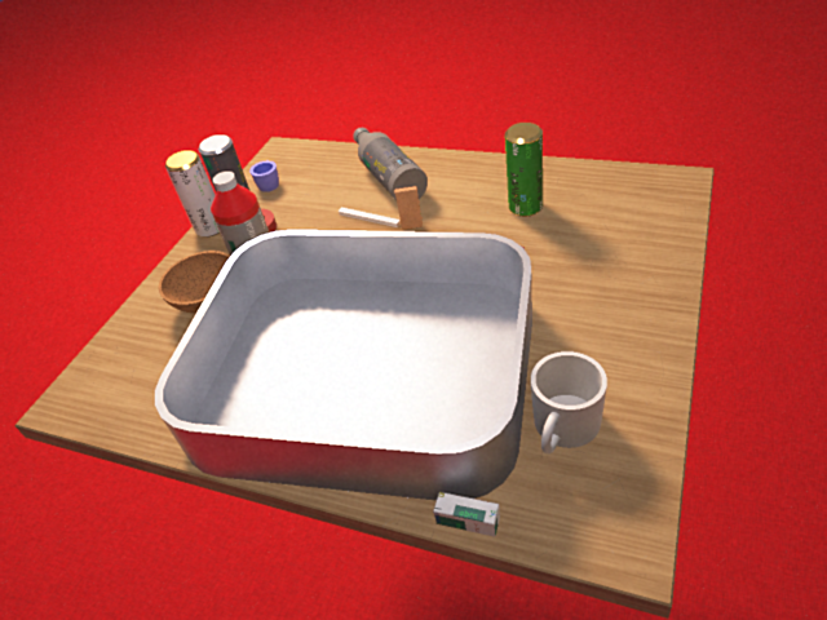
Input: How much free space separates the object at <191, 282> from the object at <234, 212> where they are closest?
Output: 16 millimetres
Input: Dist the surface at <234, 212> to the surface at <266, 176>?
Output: 217 millimetres
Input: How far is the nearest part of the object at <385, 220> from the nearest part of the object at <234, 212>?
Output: 120 millimetres
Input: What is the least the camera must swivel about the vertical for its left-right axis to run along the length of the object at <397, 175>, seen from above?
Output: 63°
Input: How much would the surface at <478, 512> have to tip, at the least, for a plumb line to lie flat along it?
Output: 90°
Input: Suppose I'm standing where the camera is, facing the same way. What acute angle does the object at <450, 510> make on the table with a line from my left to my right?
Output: 17°
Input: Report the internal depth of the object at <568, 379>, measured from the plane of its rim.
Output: 67 millimetres
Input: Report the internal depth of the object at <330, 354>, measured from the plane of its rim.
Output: 82 millimetres
